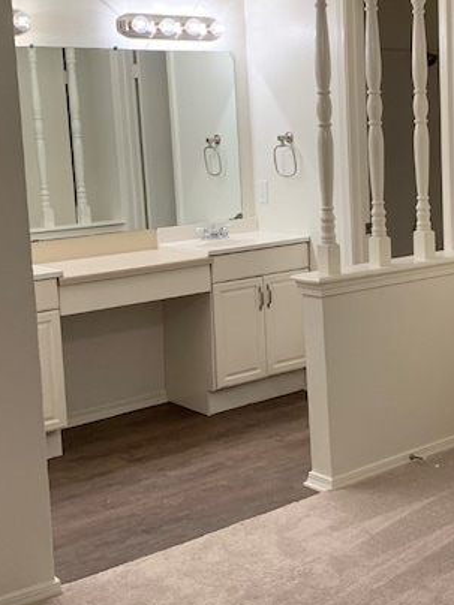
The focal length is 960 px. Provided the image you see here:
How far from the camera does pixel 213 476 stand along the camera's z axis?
403cm

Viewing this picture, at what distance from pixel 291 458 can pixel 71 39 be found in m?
2.26

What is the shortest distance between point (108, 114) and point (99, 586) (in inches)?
98.9

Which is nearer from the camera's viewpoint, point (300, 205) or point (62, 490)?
point (62, 490)

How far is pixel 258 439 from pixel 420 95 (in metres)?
1.73

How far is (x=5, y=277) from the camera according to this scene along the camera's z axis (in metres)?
2.87

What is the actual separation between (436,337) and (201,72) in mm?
2055

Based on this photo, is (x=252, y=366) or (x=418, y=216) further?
(x=252, y=366)

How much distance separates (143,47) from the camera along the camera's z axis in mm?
4923

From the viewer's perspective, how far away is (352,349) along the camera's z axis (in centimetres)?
373

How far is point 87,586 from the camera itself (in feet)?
10.2

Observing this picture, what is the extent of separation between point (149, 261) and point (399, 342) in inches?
52.8

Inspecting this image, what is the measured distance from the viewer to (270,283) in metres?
4.96

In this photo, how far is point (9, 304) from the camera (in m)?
2.89

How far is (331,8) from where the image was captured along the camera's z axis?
4.52 metres

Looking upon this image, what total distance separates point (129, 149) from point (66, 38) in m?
0.62

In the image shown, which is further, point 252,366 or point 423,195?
point 252,366

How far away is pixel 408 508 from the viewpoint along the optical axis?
3471mm

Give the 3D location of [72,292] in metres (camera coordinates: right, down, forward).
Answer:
(-0.67, -0.05, 4.32)

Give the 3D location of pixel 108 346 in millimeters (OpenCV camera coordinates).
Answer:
(-585, 215, 4927)

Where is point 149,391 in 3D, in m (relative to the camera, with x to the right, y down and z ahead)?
(-0.40, 0.46, 5.13)
